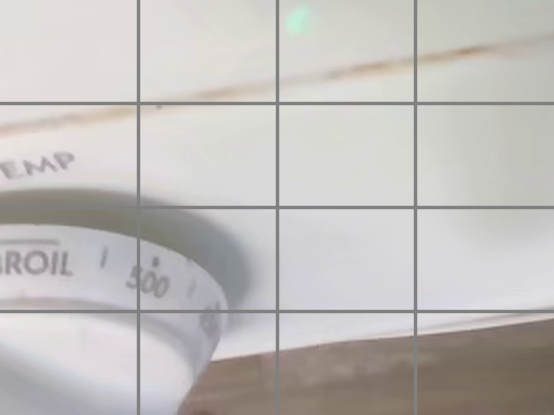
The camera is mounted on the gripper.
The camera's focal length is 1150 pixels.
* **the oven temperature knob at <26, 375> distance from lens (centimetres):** 17.4
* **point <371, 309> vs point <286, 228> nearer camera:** point <286, 228>
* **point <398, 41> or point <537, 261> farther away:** point <537, 261>
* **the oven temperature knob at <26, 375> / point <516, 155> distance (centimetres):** 7.8
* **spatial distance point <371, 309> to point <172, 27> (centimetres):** 8.8
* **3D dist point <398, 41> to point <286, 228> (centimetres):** 4.7
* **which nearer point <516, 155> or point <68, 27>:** point <68, 27>
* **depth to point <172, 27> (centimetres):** 14.5
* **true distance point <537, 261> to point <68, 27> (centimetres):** 10.0
